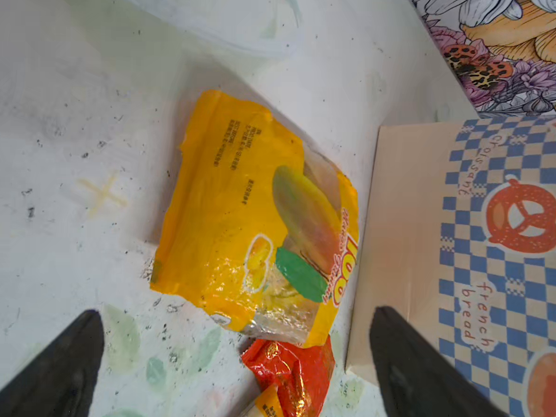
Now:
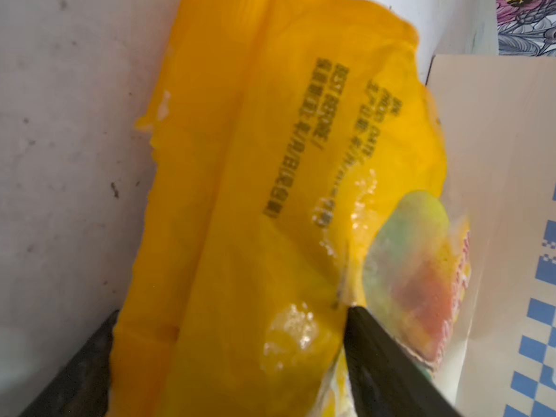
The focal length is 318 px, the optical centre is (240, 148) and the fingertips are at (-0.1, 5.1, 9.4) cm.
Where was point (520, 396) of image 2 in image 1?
[446, 357]
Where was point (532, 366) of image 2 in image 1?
[448, 331]
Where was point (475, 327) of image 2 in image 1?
[412, 308]
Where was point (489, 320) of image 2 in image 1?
[418, 301]
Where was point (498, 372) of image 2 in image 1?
[430, 341]
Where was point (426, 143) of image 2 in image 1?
[281, 145]
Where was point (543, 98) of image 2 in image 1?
[436, 147]
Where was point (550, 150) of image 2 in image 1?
[438, 177]
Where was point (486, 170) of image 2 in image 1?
[410, 197]
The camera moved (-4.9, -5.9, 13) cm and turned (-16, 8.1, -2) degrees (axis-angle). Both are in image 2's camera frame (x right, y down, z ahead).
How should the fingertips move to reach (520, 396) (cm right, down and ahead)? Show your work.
Same point in image 1: (446, 357)
Lens distortion: small
Corrected for the turn = (446, 357) rotated by (16, -8.1, 2) degrees = (363, 243)
Disparity in x = 363 - 520 = -157 px
Pixels from centre = 363 - 240 = 123 px
Depth = (focal length × move right - pixels from centre × move ahead) / disparity = (318 × (-4.9) - 123 × 13) / (-157) = (-1558.2 - 1599) / (-157) = -3157.2 / (-157) = 20.1 cm
Right of the camera ≈ 17.8 cm
Down from the camera ≈ 14.7 cm
Offset = (right, down, depth) - fingertips = (17.8, 14.7, 20.1) - (-0.1, 5.1, 9.4) = (17.9, 9.6, 10.7) cm
Between the fingers? no
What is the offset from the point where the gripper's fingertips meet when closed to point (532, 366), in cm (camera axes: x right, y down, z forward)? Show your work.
Same point in image 1: (448, 331)
Lens distortion: small
Corrected for the turn = (448, 331) rotated by (16, -8.1, 2) degrees = (367, 223)
Disparity in x = 367 - 532 = -165 px
Pixels from centre = 367 - 240 = 127 px
Depth = (focal length × move right - pixels from centre × move ahead) / disparity = (318 × (-4.9) - 127 × 13) / (-165) = (-1558.2 - 1651) / (-165) = -3209.2 / (-165) = 19.4 cm
Right of the camera ≈ 17.9 cm
Down from the camera ≈ 12.5 cm
Offset = (right, down, depth) - fingertips = (17.9, 12.5, 19.4) - (-0.1, 5.1, 9.4) = (18.0, 7.4, 10.0) cm
Between the fingers? no
